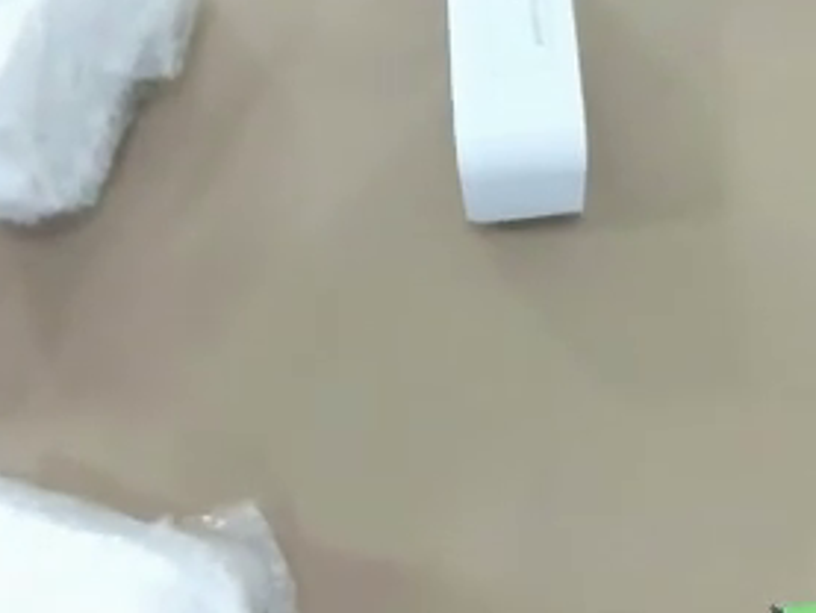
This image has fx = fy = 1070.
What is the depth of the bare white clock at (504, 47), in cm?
39.9
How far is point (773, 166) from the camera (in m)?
0.44
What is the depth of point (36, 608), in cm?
34.0
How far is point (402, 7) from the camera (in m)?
0.47
